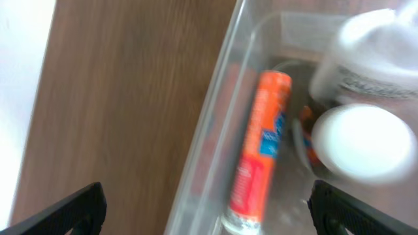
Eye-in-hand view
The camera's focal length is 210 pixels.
Q1. Left of the end effector or right of it, where's the orange tube near (257, 150)? Reply in plain English.
A1. To reach the orange tube near (257, 150), the hand has to go right.

Q2. After going 6cm forward, am I still short of the orange tube near (257, 150)? Reply YES or NO.
A2. YES.

